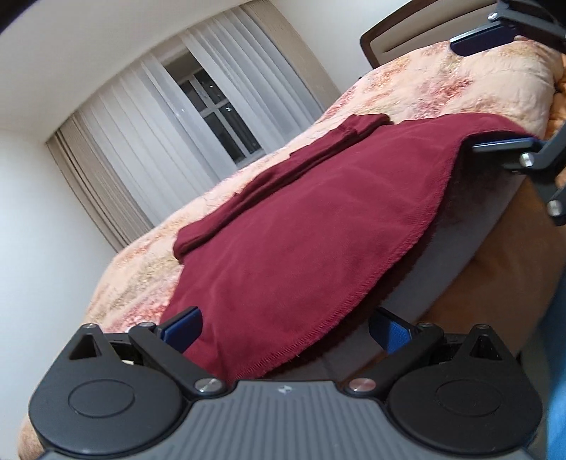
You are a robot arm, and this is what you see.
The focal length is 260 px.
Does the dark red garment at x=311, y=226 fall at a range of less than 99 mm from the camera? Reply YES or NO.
NO
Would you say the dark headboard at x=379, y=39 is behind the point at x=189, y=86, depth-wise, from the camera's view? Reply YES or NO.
NO
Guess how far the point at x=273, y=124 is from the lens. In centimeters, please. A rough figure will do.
274 cm
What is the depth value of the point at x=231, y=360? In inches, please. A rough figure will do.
6 in
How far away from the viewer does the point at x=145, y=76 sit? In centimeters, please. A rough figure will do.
220 cm
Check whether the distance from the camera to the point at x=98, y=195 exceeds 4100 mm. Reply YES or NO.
NO
